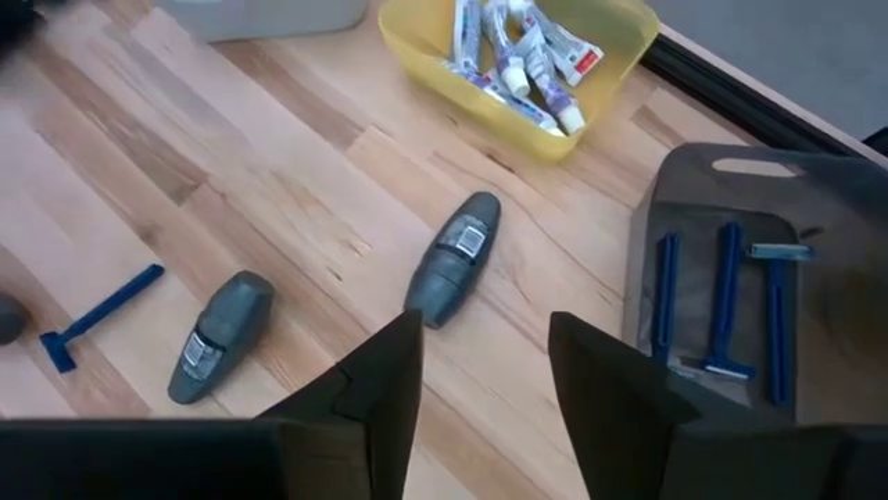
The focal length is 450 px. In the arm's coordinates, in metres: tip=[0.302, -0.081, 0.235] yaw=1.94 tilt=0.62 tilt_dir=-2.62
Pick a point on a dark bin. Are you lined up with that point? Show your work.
Dark bin: at (722, 182)
Where the gripper would land if lowered vertically: (493, 359)
Error right in the picture ≈ 0.171 m
Error up in the picture ≈ 0.125 m
Picture right, in the arm's axes = (cos(yaw), sin(yaw)) = (cos(1.94), sin(1.94)) = (-0.361, 0.933)
Picture up, in the arm's axes = (-sin(yaw), cos(yaw)) = (-0.933, -0.361)
Move = error right × picture right + error up × picture up = 0.171 × (-0.361, 0.933) + 0.125 × (-0.933, -0.361) = (-0.178, 0.114) m
New position = tip + move = (0.302, -0.081) + (-0.178, 0.114) = (0.124, 0.033) m
Distance to move = √((-0.178)² + 0.114²) = 0.211 m
Lined up (within 0.02 m)? 0.211 ≥ 0.02, so no
